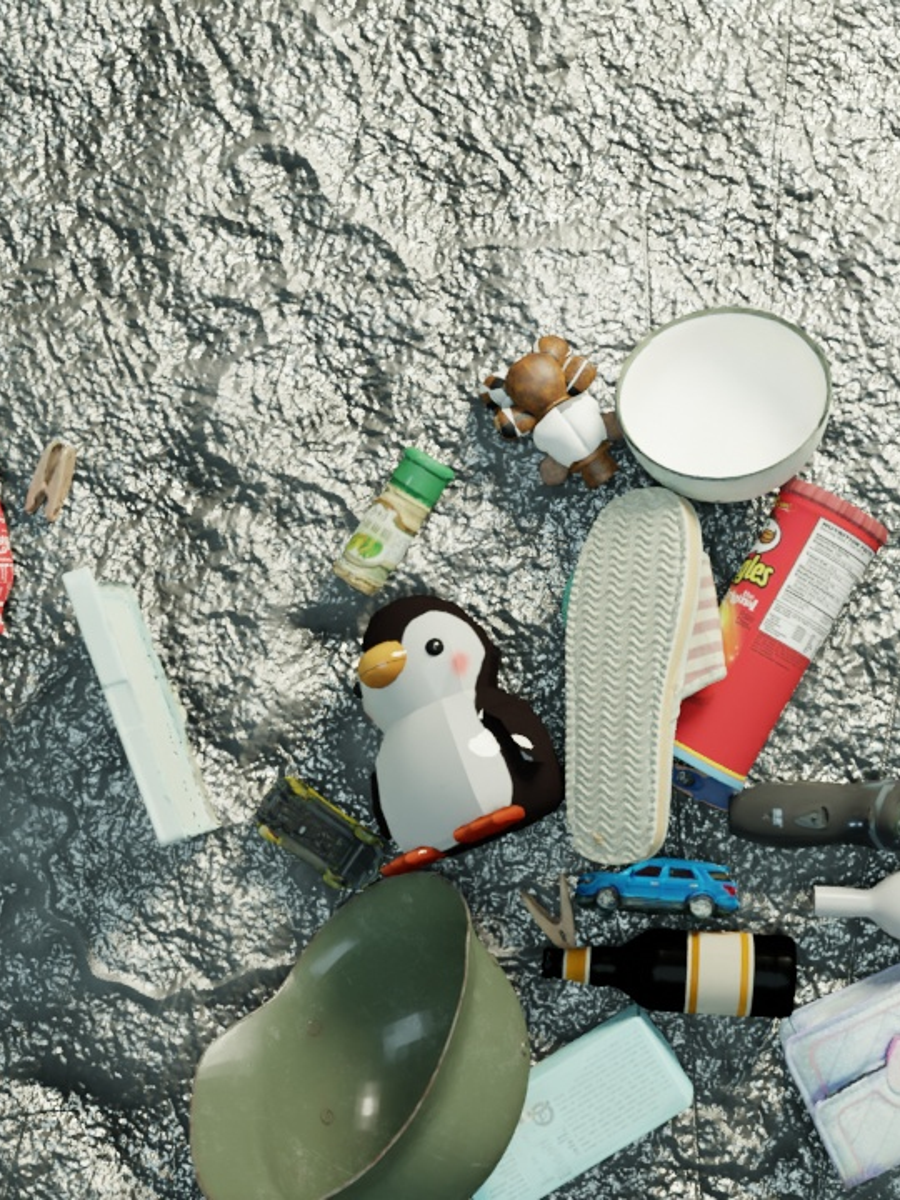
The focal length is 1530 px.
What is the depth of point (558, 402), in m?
1.091
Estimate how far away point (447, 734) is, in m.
1.029
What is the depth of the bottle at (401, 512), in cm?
113.1
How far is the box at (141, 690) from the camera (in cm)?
107.9
